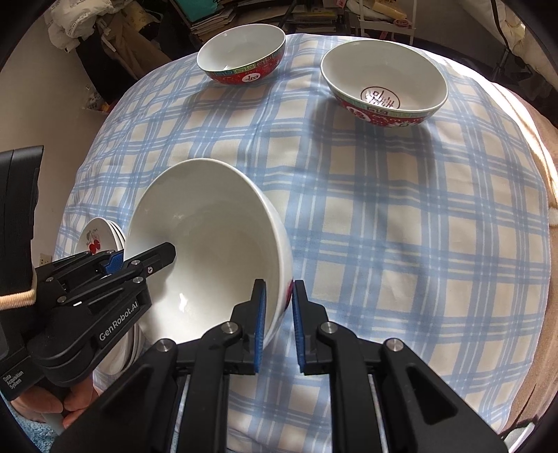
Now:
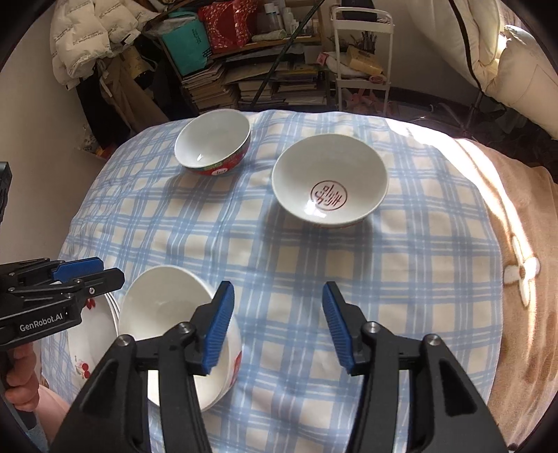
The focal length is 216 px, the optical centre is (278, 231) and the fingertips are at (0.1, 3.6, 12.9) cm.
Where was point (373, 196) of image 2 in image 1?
[431, 99]
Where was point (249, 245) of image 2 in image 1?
[296, 142]
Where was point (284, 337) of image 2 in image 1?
[344, 254]
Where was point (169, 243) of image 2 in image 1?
[191, 153]
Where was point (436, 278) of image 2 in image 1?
[497, 198]
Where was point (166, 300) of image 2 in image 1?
[190, 212]
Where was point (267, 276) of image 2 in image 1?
[319, 178]
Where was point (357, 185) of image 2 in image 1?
[411, 91]
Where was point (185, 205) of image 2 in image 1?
[209, 115]
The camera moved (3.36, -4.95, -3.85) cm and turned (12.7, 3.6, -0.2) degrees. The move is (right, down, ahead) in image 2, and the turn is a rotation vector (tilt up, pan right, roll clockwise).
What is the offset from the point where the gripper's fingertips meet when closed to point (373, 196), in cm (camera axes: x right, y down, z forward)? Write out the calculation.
Same point in image 1: (431, 99)
Lens distortion: too large to triangulate
Estimated depth ≈ 19.8 cm
Right of the camera ≈ 9.5 cm
Down from the camera ≈ -3.6 cm
Offset = (right, down, depth) - fingertips = (9.5, -3.6, 19.8) - (0.1, 3.6, 12.9) = (9.4, -7.2, 6.9) cm
Between the fingers? no
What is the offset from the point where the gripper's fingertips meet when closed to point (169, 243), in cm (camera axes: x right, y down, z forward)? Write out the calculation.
Same point in image 1: (191, 153)
Lens distortion: too large to triangulate
Estimated depth ≈ 24.7 cm
Right of the camera ≈ -13.7 cm
Down from the camera ≈ 1.4 cm
Offset = (right, down, depth) - fingertips = (-13.7, 1.4, 24.7) - (0.1, 3.6, 12.9) = (-13.8, -2.2, 11.8) cm
Between the fingers? no
